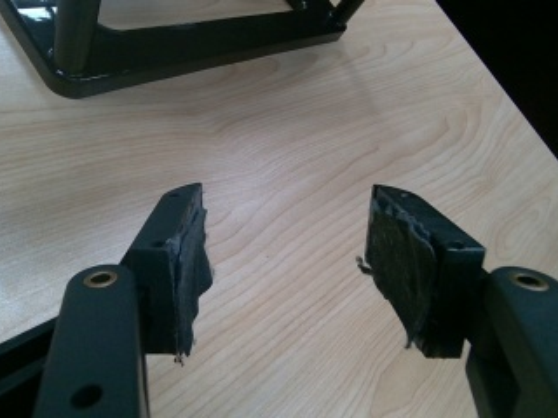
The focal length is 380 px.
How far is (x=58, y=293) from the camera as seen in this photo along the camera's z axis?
14.4 cm

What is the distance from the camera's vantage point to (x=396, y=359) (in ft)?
0.739

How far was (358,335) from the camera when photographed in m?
0.218

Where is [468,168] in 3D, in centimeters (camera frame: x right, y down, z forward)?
(18.1, -4.0, 37.9)

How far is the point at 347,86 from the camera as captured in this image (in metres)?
0.328

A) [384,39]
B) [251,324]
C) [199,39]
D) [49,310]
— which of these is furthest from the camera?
[384,39]

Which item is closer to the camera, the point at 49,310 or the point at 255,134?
the point at 49,310

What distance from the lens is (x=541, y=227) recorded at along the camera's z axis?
40.7 cm

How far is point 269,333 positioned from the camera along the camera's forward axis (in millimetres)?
188

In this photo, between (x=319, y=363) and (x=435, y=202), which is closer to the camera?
(x=319, y=363)

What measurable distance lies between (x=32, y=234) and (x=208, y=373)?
0.313ft

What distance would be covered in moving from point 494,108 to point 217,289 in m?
0.454

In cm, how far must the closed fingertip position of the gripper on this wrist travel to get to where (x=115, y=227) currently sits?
9.4

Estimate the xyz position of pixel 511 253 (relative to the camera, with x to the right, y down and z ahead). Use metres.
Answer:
(0.205, 0.039, 0.350)

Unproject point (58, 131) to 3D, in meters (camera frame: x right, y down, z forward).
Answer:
(-0.106, -0.037, 0.172)

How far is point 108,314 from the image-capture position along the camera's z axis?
2.30 inches

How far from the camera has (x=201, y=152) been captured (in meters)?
0.213

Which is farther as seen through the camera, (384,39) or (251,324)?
(384,39)

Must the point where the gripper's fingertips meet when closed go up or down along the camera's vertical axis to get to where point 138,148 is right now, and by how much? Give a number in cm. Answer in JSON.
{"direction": "up", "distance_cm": 3.8}

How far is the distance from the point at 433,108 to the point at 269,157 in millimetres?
235

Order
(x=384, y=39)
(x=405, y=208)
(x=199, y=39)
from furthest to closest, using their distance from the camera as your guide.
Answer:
(x=384, y=39), (x=199, y=39), (x=405, y=208)

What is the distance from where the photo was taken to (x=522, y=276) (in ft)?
0.239

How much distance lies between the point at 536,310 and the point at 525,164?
468 mm

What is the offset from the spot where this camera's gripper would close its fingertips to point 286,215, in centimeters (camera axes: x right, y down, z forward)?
(0.3, -0.3, 11.4)

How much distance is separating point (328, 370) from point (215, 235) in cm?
9.1

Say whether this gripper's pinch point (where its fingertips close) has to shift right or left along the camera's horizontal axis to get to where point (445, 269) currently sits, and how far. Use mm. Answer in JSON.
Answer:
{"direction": "right", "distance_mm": 31}

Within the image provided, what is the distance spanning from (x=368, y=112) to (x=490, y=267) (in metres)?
0.162
